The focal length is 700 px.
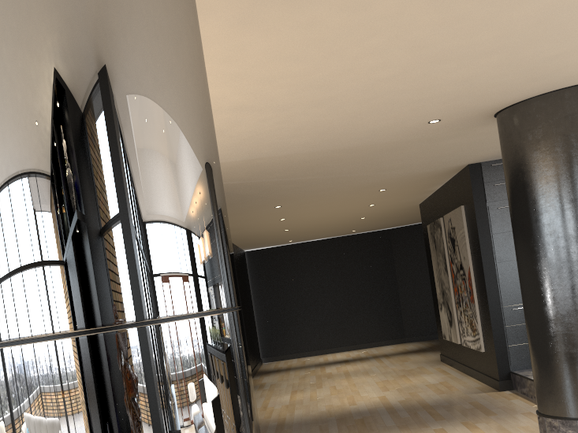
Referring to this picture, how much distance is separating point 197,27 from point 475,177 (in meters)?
7.64

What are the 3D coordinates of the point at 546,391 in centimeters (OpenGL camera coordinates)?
(209, -142, -560)

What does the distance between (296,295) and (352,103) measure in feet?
39.2

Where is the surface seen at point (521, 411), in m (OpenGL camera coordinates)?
(2.35, -1.96, -6.94)

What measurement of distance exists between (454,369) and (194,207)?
10276 millimetres

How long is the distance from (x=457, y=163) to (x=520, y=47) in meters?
4.09

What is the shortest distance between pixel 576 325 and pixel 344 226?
8950mm

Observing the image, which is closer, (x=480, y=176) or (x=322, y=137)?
(x=322, y=137)

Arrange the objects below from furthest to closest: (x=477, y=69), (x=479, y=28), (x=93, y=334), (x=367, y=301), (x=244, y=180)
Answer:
(x=367, y=301)
(x=244, y=180)
(x=477, y=69)
(x=479, y=28)
(x=93, y=334)

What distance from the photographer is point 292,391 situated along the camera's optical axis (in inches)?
423

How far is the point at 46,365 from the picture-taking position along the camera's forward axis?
0.85m

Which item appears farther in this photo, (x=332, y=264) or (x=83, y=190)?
(x=332, y=264)

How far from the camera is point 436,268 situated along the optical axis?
1118cm

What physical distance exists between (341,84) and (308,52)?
0.71 metres

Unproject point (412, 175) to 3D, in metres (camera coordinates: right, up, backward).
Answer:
(1.50, 0.49, -8.72)

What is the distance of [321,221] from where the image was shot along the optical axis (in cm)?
1257

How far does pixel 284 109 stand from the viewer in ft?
15.7

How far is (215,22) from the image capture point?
126 inches

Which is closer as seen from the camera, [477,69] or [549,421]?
[477,69]

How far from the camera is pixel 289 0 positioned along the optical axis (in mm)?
3117

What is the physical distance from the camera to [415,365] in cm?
1184

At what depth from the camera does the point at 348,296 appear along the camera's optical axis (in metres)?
16.6

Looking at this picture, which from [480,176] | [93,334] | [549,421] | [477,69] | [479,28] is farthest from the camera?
[480,176]
